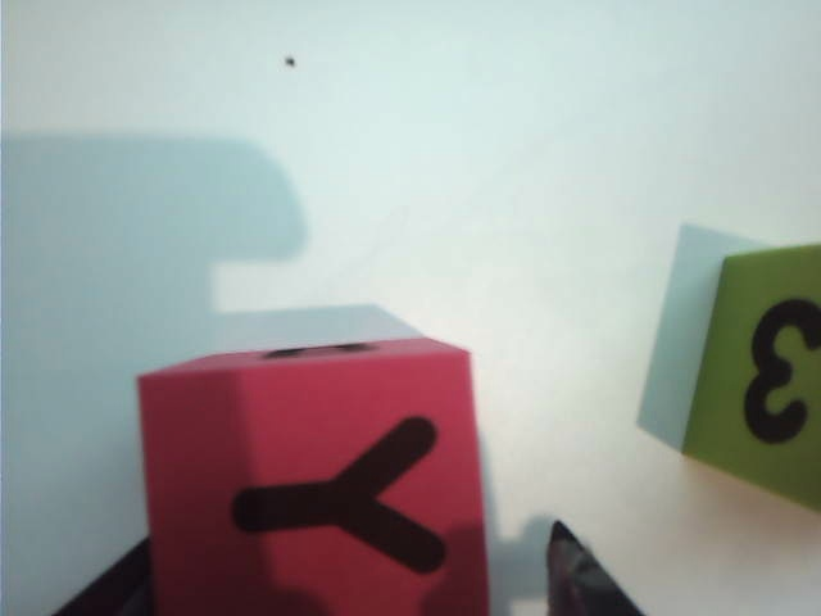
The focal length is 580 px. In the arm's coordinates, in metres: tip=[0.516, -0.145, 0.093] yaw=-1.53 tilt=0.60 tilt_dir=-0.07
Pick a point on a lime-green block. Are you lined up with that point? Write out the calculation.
Lime-green block: at (753, 426)
Where the gripper would land if lowered vertically: (364, 542)
Gap right in the image ≈ 0.082 m
Gap up in the image ≈ 0.018 m
Image right, in the arm's axes = (cos(yaw), sin(yaw)) = (cos(-1.53), sin(-1.53)) = (0.041, -0.999)
Image up, in the arm's axes = (-sin(yaw), cos(yaw)) = (0.999, 0.041)
Move = gap right × image right + gap up × image up = 0.082 × (0.041, -0.999) + 0.018 × (0.999, 0.041) = (0.021, -0.081) m
Target = tip + move = (0.516, -0.145) + (0.021, -0.081) = (0.537, -0.226) m
Distance to move = √(0.021² + (-0.081)²) = 0.084 m
Lined up (within 0.02 m)? 0.084 ≥ 0.02, so no
